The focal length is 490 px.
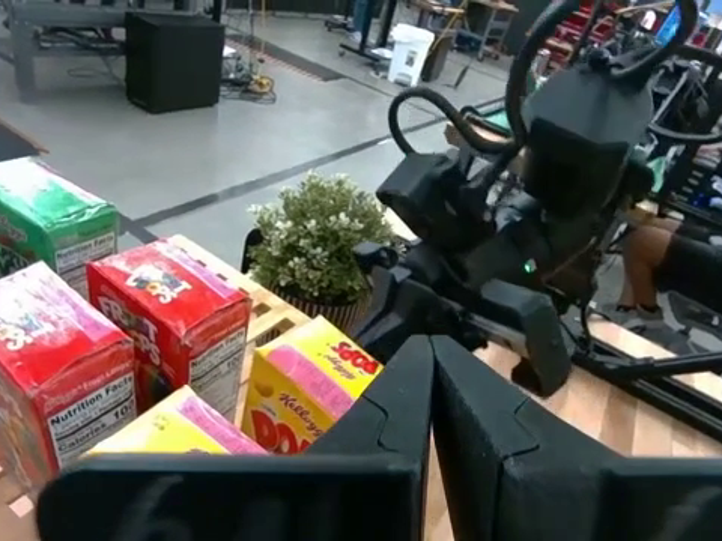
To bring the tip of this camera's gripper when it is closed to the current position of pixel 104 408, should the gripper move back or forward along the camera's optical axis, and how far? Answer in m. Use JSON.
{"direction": "forward", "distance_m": 0.086}

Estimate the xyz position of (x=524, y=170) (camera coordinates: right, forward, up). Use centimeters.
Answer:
(9.6, 28.1, 5.9)

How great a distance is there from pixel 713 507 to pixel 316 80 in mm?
5376

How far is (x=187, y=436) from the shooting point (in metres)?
0.155

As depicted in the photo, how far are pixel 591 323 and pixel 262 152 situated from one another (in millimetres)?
2838

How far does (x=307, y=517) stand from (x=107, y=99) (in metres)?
3.948

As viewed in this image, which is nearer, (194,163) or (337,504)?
(337,504)

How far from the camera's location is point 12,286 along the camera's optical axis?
210 millimetres

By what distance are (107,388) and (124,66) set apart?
4.244 meters

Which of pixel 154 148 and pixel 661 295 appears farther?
pixel 154 148

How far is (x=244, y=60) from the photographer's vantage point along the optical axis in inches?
172.64

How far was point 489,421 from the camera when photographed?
66 millimetres

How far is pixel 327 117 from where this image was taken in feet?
13.746

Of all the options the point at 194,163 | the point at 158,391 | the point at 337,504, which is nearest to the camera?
the point at 337,504

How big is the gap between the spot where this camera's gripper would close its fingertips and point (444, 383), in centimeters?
2.6

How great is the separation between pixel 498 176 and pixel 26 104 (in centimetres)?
363.2

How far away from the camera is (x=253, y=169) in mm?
3095

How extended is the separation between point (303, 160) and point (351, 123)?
1062 millimetres

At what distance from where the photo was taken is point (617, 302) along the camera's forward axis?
2346 mm

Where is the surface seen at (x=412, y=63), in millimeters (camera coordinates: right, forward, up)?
(570, 5280, 2248)

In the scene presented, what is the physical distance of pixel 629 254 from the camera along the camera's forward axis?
216.0 centimetres

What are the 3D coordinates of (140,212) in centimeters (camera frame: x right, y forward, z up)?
(-106.0, 241.5, 27.9)

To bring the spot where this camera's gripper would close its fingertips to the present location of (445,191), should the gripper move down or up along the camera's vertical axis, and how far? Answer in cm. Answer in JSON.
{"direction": "up", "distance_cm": 6.3}

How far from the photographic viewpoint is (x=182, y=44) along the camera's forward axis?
325.8 cm

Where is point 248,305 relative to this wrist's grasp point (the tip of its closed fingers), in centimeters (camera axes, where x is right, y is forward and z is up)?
(-6.9, 12.6, 0.3)

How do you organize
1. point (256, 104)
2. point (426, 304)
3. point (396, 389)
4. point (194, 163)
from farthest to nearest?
point (256, 104) → point (194, 163) → point (426, 304) → point (396, 389)

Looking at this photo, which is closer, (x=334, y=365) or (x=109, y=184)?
(x=334, y=365)
